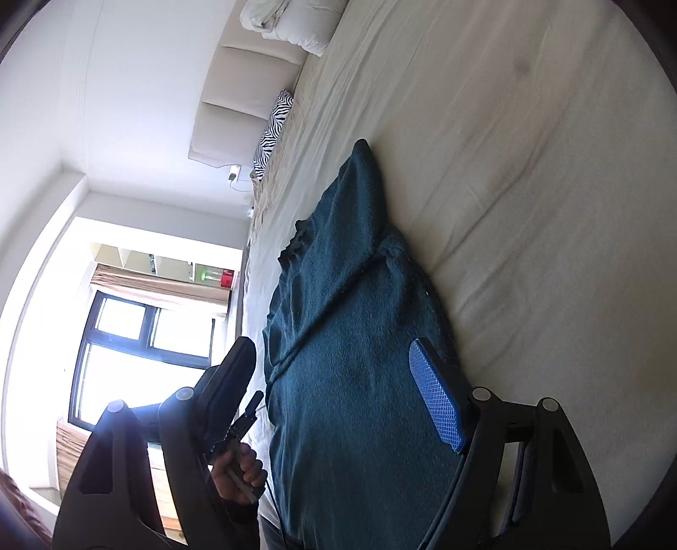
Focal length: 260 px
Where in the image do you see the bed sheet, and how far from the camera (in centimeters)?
(529, 212), 11.5 cm
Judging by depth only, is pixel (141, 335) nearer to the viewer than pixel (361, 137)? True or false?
false
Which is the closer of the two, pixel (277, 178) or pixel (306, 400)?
pixel (306, 400)
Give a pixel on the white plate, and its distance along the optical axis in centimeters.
There isn't a white plate in this view.
